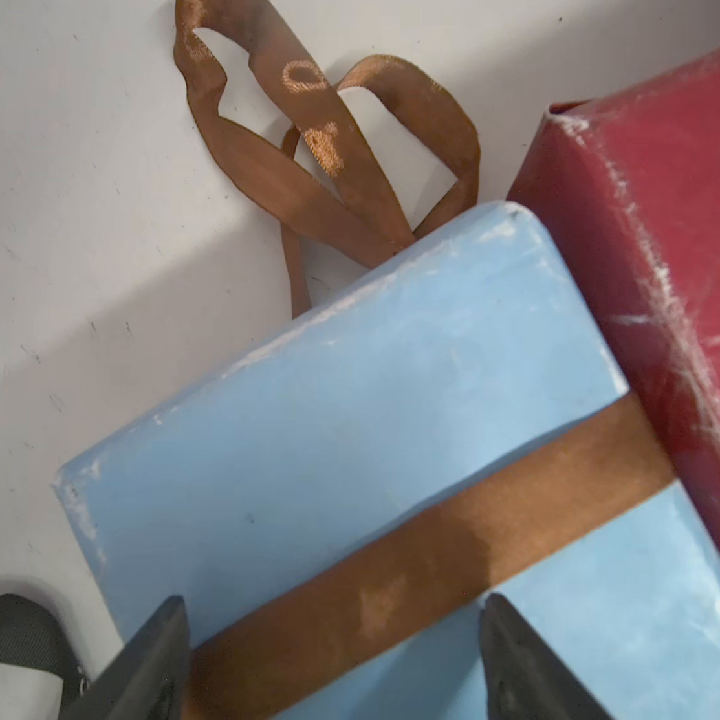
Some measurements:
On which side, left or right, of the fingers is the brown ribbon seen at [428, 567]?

Looks like right.

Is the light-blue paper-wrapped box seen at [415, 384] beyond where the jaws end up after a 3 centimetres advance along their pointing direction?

Nope

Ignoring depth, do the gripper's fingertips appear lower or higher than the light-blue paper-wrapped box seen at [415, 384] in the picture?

The gripper's fingertips are lower in the picture.

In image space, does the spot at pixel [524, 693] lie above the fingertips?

Nope.

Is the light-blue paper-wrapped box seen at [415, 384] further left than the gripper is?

Nope

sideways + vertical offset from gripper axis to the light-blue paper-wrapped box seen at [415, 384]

Move 2.5 centimetres to the right and 3.9 centimetres up.

